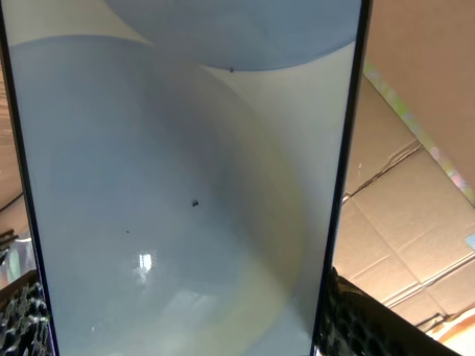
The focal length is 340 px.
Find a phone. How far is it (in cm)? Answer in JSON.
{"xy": [182, 79], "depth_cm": 6.9}
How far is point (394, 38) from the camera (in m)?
0.610
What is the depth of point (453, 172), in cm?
80.7
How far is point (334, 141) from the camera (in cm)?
7.4
